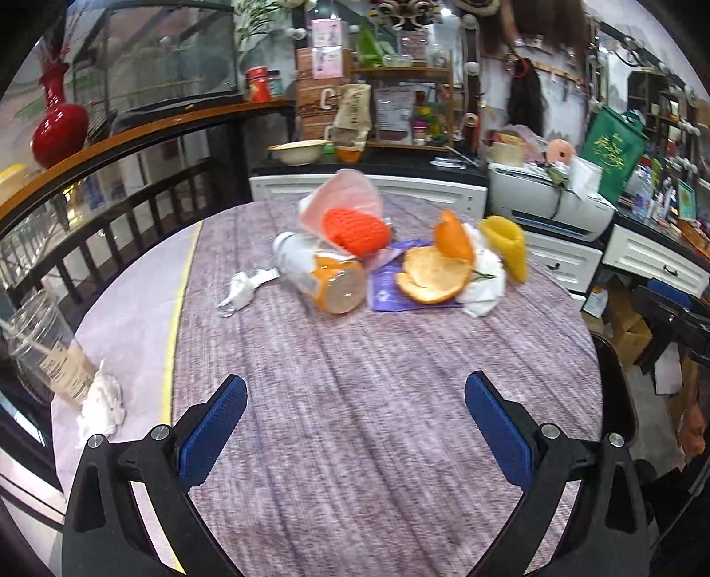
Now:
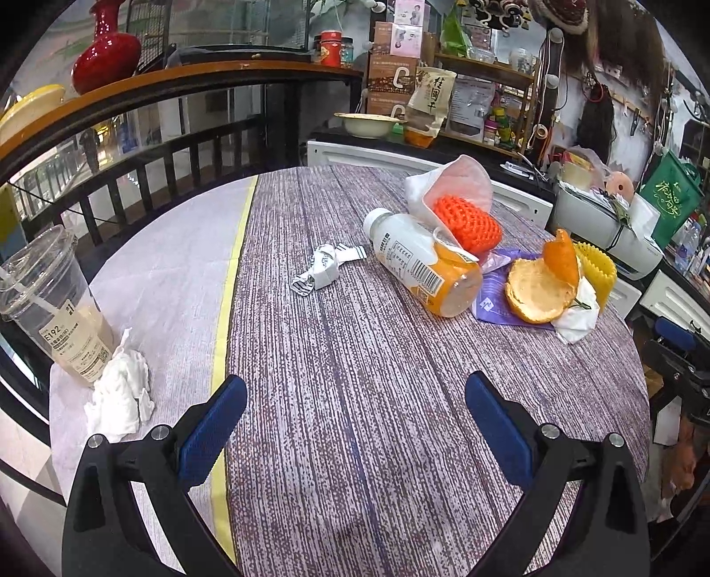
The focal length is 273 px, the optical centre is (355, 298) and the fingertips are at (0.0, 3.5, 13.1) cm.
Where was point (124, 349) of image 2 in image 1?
[102, 374]
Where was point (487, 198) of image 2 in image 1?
[376, 201]
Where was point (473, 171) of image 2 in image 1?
[358, 181]
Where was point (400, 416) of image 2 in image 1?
[294, 398]
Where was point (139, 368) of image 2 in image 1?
[112, 386]
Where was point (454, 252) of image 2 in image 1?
[328, 257]
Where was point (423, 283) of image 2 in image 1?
[309, 288]
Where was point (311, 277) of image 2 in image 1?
[231, 301]
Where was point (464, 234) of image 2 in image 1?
[344, 239]
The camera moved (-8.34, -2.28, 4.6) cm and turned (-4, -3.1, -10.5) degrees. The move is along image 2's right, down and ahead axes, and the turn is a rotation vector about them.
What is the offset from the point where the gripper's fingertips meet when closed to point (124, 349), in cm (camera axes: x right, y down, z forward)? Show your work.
Same point in image 1: (102, 374)
Lens distortion: large, but it mostly cancels out here
Without the rotation = (102, 374) rotated by (4, 3.1, 10.5) degrees = (123, 308)
Parallax in y = 308 - 349 = -41 px
Pixels from centre = 308 - 298 = 10 px
Depth = (focal length · move down - pixels from centre · move ahead) / parallax = (273 · (-2.28) - 10 · 4.6) / (-41) = (-622.44 - 46) / (-41) = -668.44 / (-41) = 16.3 cm
Right of the camera ≈ -19.2 cm
Down from the camera ≈ 4.2 cm
From the fingertips = (right, down, depth) - fingertips = (-19.2, 4.2, 16.3) - (0.0, 3.5, 13.1) = (-19.2, 0.7, 3.2) cm
Between the fingers? no
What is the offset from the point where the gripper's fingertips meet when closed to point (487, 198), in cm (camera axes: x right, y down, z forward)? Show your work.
Same point in image 1: (376, 201)
Lens distortion: too large to triangulate
Estimated depth ≈ 26.9 cm
Right of the camera ≈ 14.9 cm
Down from the camera ≈ -11.3 cm
From the fingertips = (right, down, depth) - fingertips = (14.9, -11.3, 26.9) - (0.0, 3.5, 13.1) = (14.9, -14.8, 13.8) cm
Between the fingers? no
